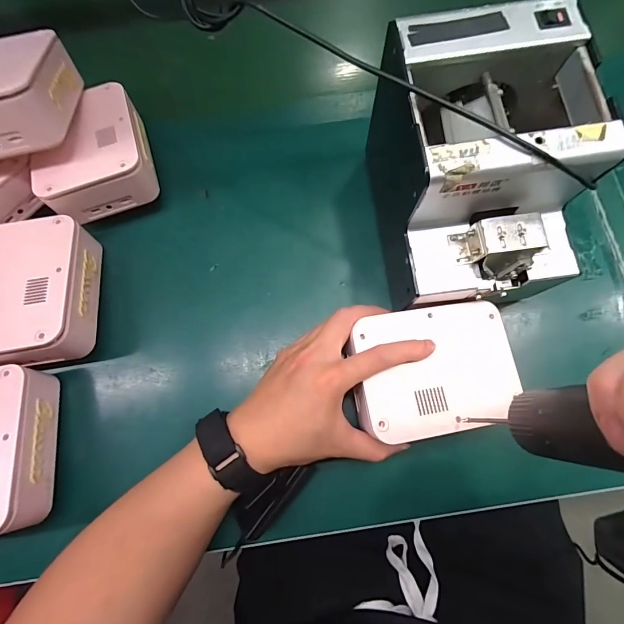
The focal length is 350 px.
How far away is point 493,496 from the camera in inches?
11.55

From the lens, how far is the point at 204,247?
0.361 m

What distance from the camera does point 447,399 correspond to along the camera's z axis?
271 mm

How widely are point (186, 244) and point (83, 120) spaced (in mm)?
150

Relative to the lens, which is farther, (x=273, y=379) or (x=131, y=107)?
(x=131, y=107)

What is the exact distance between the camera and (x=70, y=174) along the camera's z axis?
12.59 inches

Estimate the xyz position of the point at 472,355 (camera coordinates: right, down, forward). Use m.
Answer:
(0.129, 0.035, 0.283)

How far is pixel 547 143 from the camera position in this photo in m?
0.212

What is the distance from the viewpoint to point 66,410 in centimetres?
32.9

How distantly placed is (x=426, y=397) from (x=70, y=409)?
32.4 centimetres

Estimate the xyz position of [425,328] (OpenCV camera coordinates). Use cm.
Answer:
(9.3, 1.3, 28.7)

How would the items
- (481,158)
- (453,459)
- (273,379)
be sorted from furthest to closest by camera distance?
1. (453,459)
2. (273,379)
3. (481,158)

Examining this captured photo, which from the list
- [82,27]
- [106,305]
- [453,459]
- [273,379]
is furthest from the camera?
[82,27]

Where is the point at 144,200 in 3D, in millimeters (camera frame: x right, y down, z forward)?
(-167, -111, 350)

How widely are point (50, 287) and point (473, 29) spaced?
0.373 metres

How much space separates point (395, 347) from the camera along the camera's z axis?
0.262 metres

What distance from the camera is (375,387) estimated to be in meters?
0.267

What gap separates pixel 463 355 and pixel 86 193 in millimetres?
364

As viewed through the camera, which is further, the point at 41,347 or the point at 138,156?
the point at 138,156

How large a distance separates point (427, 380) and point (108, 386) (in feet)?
0.961

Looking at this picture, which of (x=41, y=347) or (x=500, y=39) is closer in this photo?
(x=500, y=39)

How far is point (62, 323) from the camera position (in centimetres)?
28.8

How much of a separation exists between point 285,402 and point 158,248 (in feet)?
0.689
